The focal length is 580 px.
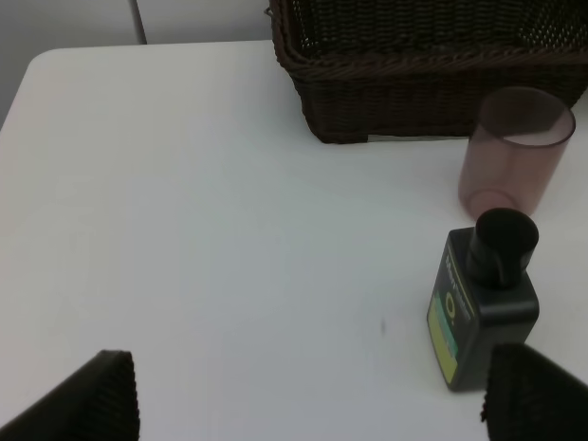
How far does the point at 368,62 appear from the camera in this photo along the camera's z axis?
18.18 inches

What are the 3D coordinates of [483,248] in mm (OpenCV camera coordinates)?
(99, 15, 304)

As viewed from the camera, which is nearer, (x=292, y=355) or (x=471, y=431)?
(x=471, y=431)

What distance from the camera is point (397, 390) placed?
1.277 feet

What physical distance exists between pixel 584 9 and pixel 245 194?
14.29 inches

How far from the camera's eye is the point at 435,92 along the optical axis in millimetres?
492

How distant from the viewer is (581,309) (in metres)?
0.43

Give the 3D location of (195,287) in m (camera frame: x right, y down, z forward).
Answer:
(-0.076, 0.052, 0.445)

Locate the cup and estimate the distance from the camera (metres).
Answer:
(514, 150), 0.410 metres

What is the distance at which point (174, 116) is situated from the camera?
57.9 centimetres

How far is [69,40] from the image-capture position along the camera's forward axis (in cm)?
70.3

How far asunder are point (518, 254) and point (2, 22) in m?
0.66

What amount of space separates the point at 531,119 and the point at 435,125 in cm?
9.9

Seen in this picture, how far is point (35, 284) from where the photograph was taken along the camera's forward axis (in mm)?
450

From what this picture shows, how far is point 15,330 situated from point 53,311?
0.03m

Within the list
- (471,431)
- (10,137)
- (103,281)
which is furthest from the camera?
(10,137)

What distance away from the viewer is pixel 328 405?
0.38m

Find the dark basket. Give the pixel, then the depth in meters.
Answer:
(414, 70), 0.460 meters

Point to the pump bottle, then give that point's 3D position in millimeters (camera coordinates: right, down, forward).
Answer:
[483,311], at (102, 49, 314)

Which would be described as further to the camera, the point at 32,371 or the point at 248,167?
the point at 248,167
